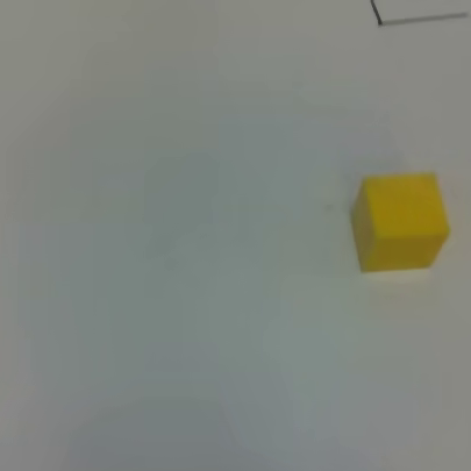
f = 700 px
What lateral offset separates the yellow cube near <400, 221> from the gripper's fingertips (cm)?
I'd say 8.6 cm right.
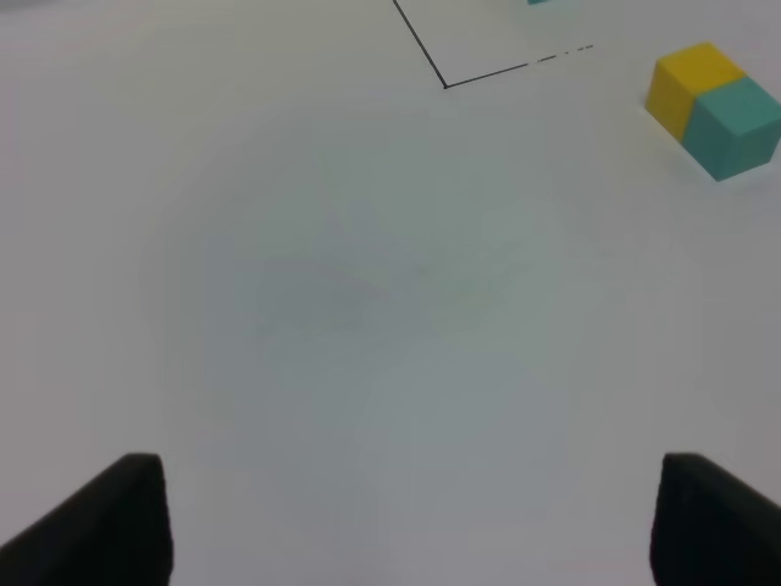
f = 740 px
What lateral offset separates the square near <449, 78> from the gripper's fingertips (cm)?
I'd say 3.5 cm right.
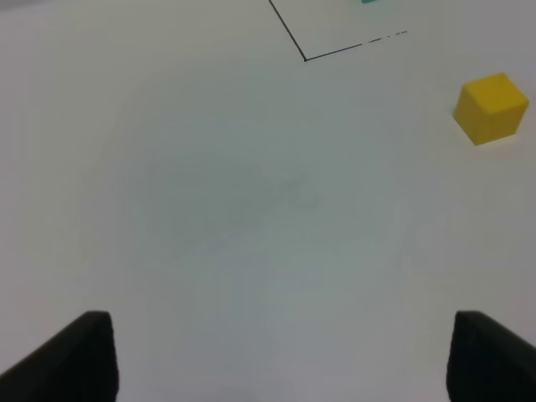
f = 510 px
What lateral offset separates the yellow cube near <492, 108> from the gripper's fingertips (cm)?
I'd say 17.6 cm right.
